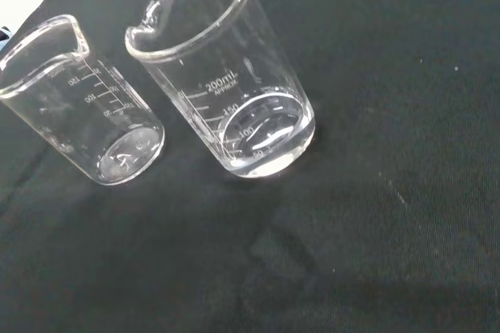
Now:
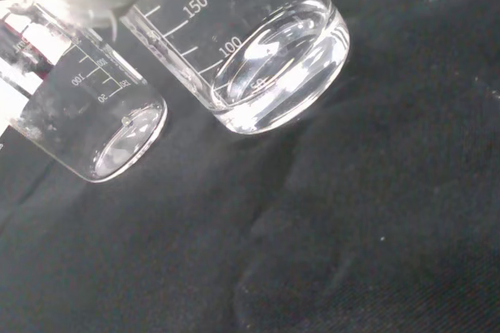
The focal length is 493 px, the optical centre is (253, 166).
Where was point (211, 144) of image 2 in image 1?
[210, 176]
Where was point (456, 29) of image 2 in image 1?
[382, 141]
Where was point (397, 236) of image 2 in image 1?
[341, 270]
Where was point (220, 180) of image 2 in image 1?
[222, 208]
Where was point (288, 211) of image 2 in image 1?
[275, 242]
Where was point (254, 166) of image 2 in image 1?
[248, 204]
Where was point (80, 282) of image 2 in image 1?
[110, 266]
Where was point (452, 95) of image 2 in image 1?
[376, 188]
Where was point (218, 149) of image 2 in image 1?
[217, 182]
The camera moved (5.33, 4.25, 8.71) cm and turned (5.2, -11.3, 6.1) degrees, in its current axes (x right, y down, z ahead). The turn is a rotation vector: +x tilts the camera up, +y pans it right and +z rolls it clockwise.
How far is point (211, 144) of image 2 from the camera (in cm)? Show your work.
Match in image 1: (210, 176)
Lens distortion: small
Corrected for the turn = (210, 176) rotated by (-5.2, 11.3, -6.1) degrees = (311, 220)
Disparity in x = 311 - 211 = 100 px
Pixels from centre = 311 - 253 = 58 px
Depth = (focal length × move right - pixels from centre × move ahead) / disparity = (493 × 5.33 - 58 × 8.71) / 100 = (2627.69 - 505.18) / 100 = 2122.51 / 100 = 21.2 cm
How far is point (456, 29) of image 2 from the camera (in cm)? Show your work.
Match in image 1: (382, 141)
Lens distortion: small
Corrected for the turn = (382, 141) rotated by (-5.2, 11.3, -6.1) degrees = (491, 166)
Disparity in y = 166 - 29 = 137 px
Pixels from centre = 166 - 166 = 0 px
Depth = (focal length × move down - pixels from centre × move ahead) / disparity = (493 × 4.25 - 0 × 8.71) / 137 = (2095.25 - 0) / 137 = 2095.25 / 137 = 15.3 cm
